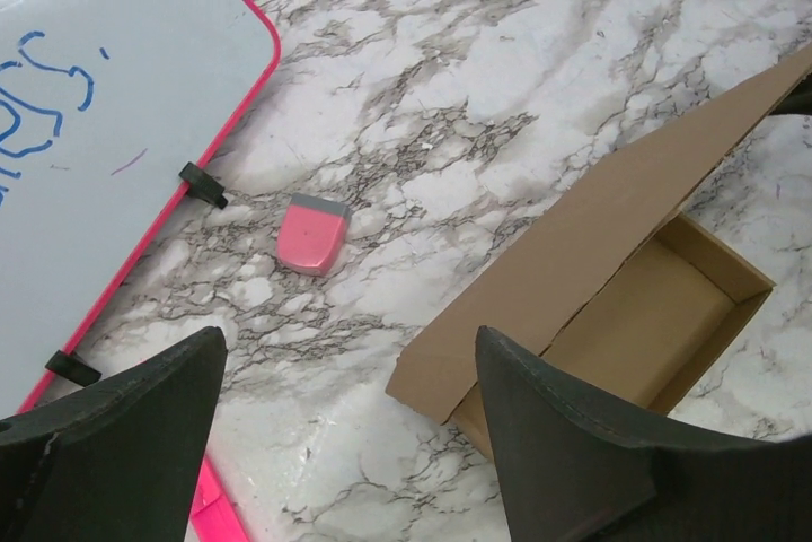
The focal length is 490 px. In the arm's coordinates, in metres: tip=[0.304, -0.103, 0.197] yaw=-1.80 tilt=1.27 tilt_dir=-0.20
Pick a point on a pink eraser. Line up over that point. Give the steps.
Pink eraser: pixel (316, 220)
Going straight down, the gripper lands at: (379, 414)
Error right in the image ≈ -0.041 m
Error up in the image ≈ 0.128 m
Image right, in the arm's axes = (cos(yaw), sin(yaw)) = (cos(-1.80), sin(-1.80)) = (-0.227, -0.974)
Image up, in the arm's axes = (-sin(yaw), cos(yaw)) = (0.974, -0.227)
Move = error right × image right + error up × image up = -0.041 × (-0.227, -0.974) + 0.128 × (0.974, -0.227) = (0.134, 0.011) m
New position = tip + move = (0.304, -0.103) + (0.134, 0.011) = (0.438, -0.092) m
Distance to move = √(0.134² + 0.011²) = 0.134 m
Lined up before moving (within 0.02 m)? 0.134 ≥ 0.02, so no
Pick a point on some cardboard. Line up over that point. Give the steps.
Cardboard: pixel (647, 316)
Going straight down, the gripper lands at: (379, 414)
Error right in the image ≈ 0.179 m
Error up in the image ≈ 0.060 m
Image right, in the arm's axes = (cos(yaw), sin(yaw)) = (cos(-1.80), sin(-1.80)) = (-0.227, -0.974)
Image up, in the arm's axes = (-sin(yaw), cos(yaw)) = (0.974, -0.227)
Move = error right × image right + error up × image up = 0.179 × (-0.227, -0.974) + 0.060 × (0.974, -0.227) = (0.018, -0.188) m
New position = tip + move = (0.304, -0.103) + (0.018, -0.188) = (0.322, -0.291) m
Distance to move = √(0.018² + (-0.188)²) = 0.189 m
Lined up before moving (within 0.02 m)? 0.189 ≥ 0.02, so no
